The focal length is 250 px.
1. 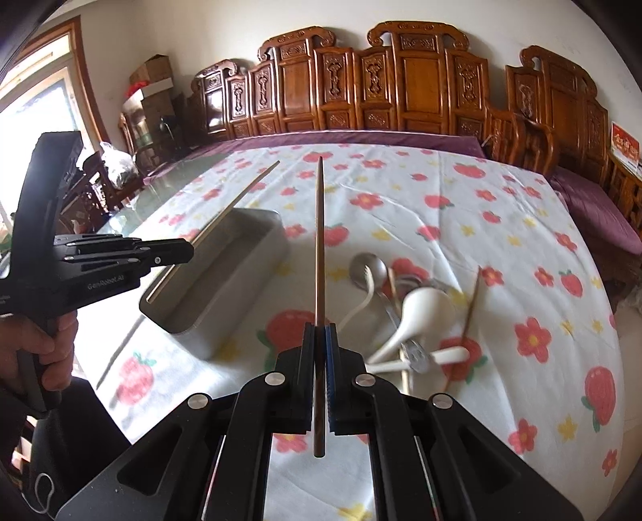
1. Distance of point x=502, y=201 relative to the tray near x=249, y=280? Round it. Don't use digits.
forty-six centimetres
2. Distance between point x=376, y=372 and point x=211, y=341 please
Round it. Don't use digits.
seventeen centimetres
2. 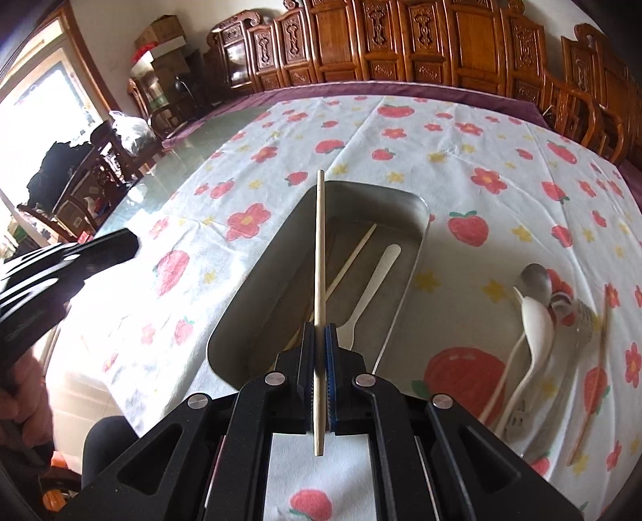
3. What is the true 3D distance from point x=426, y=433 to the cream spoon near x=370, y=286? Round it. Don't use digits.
seventeen centimetres
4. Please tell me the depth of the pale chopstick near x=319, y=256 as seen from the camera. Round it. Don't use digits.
fifteen centimetres
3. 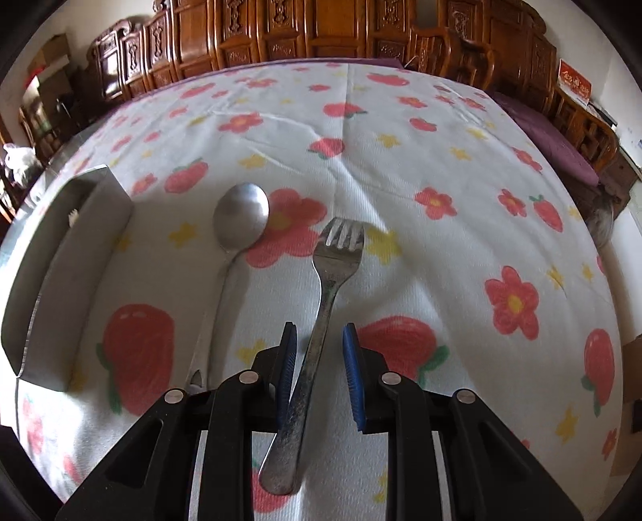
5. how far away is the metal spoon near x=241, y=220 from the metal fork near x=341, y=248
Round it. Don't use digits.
seven centimetres
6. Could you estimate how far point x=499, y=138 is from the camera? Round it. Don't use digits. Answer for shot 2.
thirty-one centimetres
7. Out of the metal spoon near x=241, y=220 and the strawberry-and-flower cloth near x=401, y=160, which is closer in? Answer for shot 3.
the metal spoon
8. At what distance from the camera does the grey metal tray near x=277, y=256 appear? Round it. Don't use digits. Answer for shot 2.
twenty-two centimetres
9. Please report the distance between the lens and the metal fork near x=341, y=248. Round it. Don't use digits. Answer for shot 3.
fourteen centimetres
